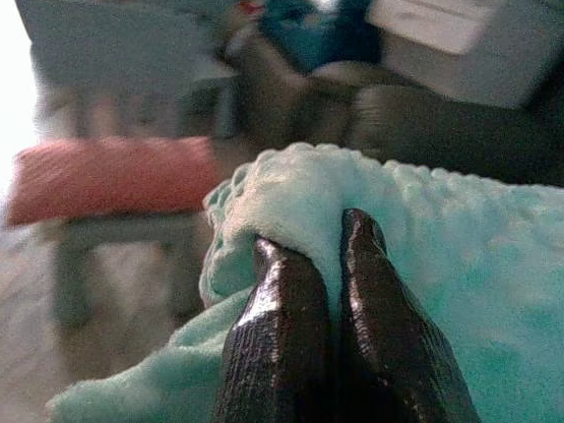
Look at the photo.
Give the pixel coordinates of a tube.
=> Can't see any tube
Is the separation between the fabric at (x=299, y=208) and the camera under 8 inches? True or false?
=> True
